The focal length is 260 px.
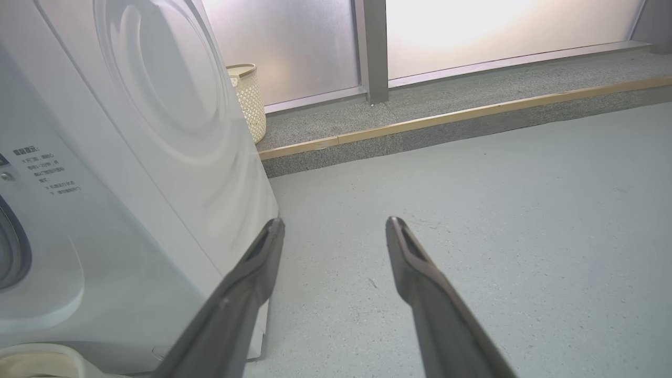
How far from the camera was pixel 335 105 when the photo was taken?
1176 millimetres

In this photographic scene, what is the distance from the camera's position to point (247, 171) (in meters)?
0.614

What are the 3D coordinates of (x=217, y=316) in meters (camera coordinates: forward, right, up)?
(0.065, -0.030, -0.033)

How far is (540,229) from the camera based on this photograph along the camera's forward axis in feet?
2.088

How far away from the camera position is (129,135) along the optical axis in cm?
26.5

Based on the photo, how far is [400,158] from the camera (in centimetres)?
99.3

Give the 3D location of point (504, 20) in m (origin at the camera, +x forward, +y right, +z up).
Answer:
(1.059, 0.736, 0.724)

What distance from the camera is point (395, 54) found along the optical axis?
110.3 centimetres

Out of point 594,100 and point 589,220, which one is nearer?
point 589,220

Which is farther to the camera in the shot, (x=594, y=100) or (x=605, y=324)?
(x=594, y=100)

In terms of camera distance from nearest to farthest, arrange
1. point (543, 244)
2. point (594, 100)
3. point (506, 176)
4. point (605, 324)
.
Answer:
1. point (605, 324)
2. point (543, 244)
3. point (506, 176)
4. point (594, 100)

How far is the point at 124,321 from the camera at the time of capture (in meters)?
0.359

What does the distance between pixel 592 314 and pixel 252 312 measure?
26.77 inches

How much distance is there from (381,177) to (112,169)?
30.63 inches

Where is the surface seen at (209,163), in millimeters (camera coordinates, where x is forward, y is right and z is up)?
(430, -206, 43)

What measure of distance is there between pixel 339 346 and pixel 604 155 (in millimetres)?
1035

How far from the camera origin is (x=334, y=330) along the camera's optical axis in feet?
1.735

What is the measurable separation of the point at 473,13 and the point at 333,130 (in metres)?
0.773

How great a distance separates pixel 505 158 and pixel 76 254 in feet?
3.578

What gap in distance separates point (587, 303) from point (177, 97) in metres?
0.814

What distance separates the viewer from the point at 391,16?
100.7 centimetres

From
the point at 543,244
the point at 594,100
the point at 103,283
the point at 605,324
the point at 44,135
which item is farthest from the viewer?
the point at 594,100

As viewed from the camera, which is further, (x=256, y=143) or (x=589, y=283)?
(x=256, y=143)
